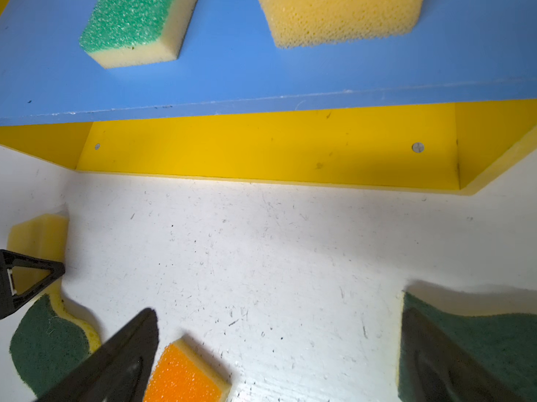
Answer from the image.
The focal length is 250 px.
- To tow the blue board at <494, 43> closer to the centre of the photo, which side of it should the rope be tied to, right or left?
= left
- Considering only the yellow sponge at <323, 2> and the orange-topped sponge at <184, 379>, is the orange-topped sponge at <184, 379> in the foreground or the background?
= the background
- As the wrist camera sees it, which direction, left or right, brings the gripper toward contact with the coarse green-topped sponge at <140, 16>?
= left
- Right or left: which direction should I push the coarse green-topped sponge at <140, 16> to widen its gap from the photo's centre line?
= left
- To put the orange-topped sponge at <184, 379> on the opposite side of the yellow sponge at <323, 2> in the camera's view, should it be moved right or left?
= right
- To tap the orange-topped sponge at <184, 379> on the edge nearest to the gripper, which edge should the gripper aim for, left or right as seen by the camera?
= right
